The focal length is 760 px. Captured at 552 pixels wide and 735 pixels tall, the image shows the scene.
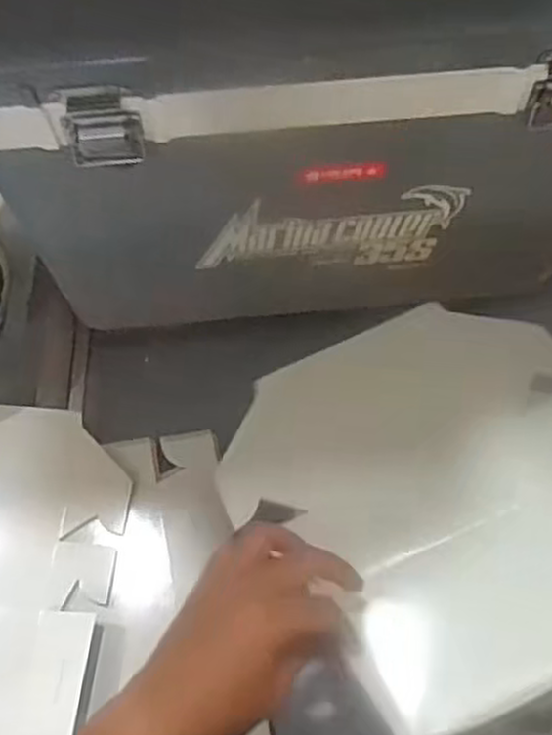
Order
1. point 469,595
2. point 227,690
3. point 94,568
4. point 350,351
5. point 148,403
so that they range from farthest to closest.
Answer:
point 148,403
point 94,568
point 350,351
point 469,595
point 227,690

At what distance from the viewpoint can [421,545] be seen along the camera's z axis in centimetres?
54.7

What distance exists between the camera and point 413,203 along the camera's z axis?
1.938ft

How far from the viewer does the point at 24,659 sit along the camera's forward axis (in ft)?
2.14

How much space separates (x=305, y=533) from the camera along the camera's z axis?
567 mm

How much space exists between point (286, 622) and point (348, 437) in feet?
0.57

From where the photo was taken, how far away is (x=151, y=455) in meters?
0.72

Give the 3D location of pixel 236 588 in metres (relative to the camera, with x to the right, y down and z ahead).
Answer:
(-0.023, 0.128, 0.445)

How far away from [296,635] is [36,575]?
321 millimetres

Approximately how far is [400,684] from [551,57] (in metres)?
0.41

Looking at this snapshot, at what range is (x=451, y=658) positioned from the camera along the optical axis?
1.691 ft

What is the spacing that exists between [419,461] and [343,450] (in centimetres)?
5.7

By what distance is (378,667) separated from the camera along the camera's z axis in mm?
520

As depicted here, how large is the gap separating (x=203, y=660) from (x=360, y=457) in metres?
0.21

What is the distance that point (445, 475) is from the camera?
21.88 inches

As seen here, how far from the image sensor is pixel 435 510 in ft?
1.81

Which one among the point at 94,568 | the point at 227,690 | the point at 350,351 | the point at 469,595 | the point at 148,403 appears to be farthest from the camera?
the point at 148,403

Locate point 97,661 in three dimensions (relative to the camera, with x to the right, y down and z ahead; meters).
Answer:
(-0.150, 0.246, 0.642)

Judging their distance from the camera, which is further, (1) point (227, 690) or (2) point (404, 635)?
(2) point (404, 635)

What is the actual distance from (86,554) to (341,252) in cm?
34.6

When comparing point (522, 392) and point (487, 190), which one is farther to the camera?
point (487, 190)

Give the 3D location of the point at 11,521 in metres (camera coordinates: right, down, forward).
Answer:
(-0.241, 0.140, 0.693)
